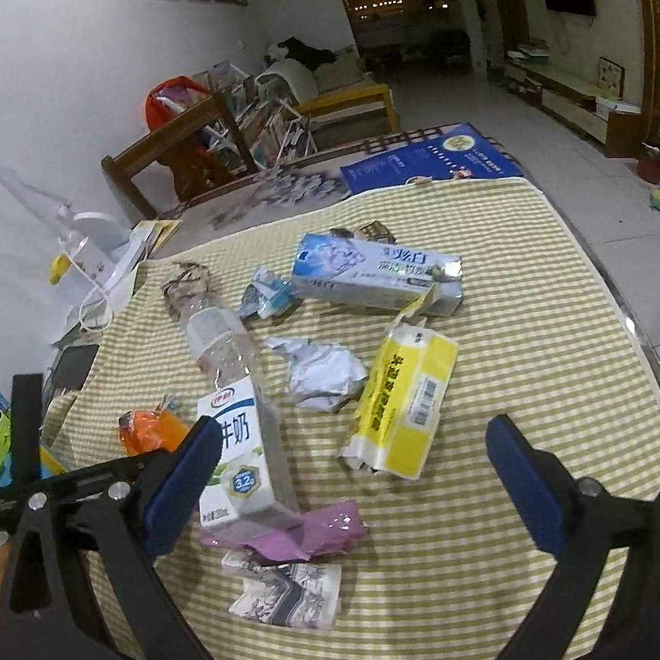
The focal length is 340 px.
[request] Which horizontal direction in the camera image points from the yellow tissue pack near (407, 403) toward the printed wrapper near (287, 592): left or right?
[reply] left
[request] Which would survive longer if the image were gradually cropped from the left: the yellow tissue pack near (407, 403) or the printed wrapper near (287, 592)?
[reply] the yellow tissue pack
